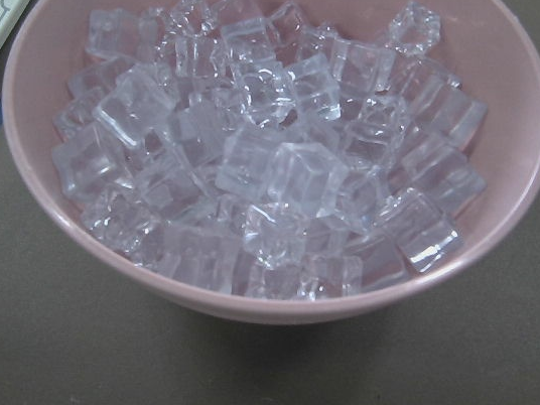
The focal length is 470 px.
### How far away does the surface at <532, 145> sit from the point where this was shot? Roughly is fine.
0.17 metres.

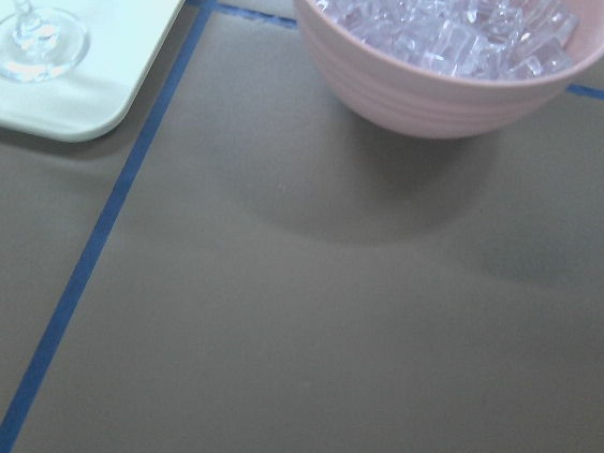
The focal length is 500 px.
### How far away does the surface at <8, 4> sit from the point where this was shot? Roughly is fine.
0.37 metres.

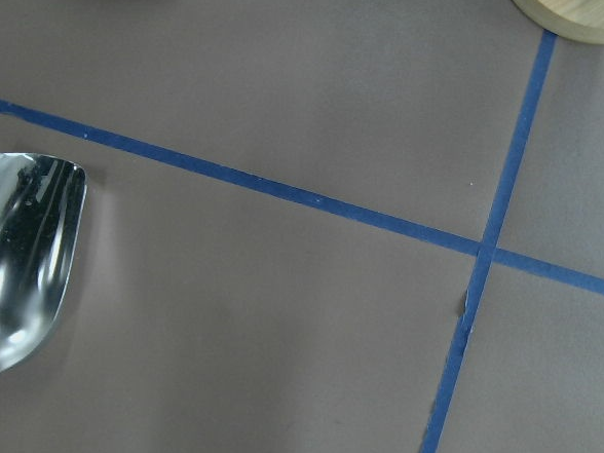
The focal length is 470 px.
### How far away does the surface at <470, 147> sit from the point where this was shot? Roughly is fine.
0.33 metres.

